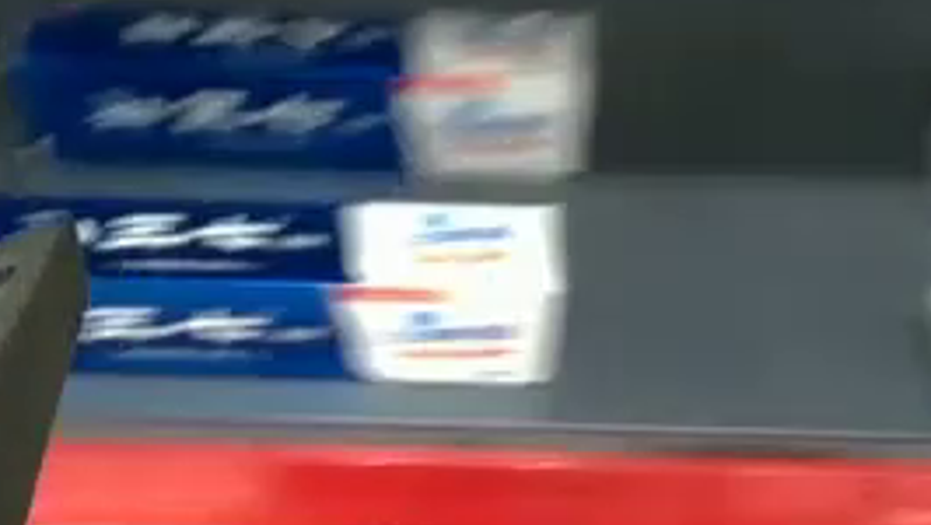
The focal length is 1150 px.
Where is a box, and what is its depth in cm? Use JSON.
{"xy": [372, 292], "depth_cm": 38.4}
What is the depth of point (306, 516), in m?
0.418
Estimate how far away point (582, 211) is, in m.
0.481
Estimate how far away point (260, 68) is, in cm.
45.4
